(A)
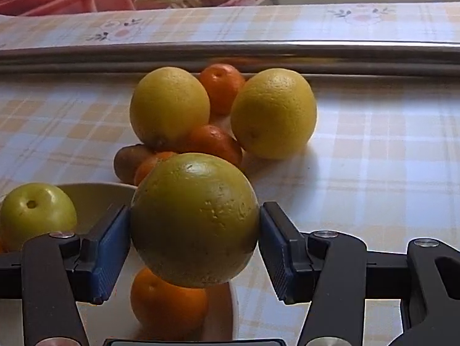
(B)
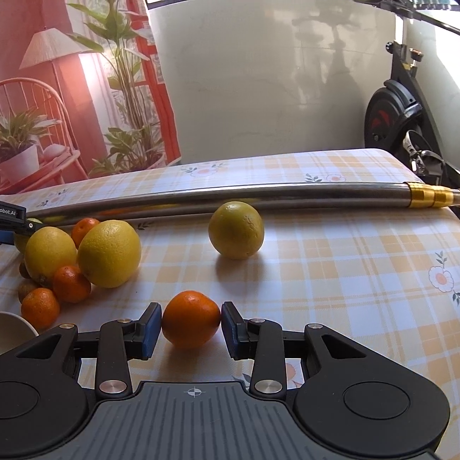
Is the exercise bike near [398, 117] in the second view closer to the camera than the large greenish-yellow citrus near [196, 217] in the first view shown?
no

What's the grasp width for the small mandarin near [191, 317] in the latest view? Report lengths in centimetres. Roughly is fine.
3 cm

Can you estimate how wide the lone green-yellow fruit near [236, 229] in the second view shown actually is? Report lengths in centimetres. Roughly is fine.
5 cm

